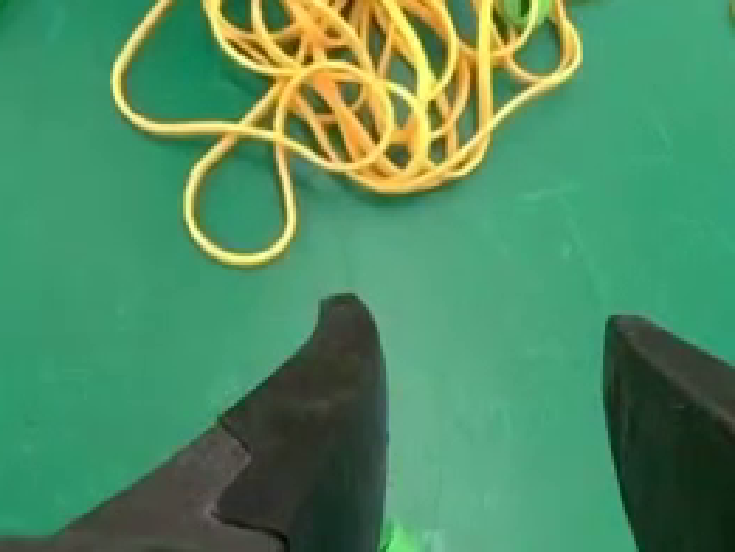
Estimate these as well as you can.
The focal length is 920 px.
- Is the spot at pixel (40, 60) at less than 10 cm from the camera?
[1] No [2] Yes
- 1
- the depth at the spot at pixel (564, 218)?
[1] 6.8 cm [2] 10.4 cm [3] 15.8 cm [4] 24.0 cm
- 4
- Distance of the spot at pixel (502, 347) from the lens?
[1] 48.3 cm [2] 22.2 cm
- 2
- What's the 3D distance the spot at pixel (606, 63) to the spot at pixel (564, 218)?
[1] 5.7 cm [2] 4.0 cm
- 1
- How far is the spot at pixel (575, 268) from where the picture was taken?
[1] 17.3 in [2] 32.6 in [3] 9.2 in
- 3
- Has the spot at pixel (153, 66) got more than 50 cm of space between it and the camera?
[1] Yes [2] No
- 2
